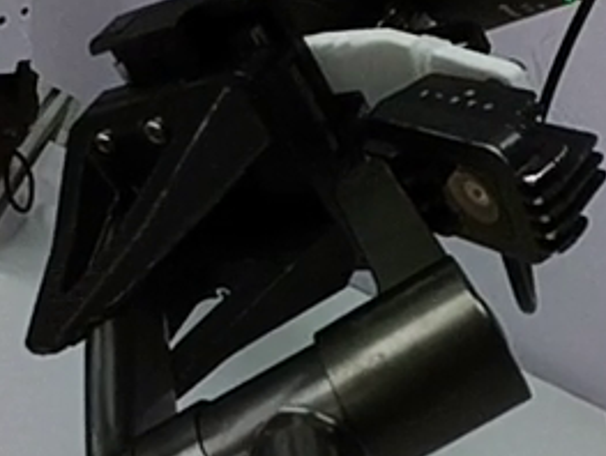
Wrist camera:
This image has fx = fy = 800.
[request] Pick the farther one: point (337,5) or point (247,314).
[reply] Point (337,5).
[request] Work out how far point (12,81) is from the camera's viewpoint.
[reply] About 20.2 inches.
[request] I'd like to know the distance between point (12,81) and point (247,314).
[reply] About 14.8 inches.
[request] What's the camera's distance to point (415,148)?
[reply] About 7.0 inches.
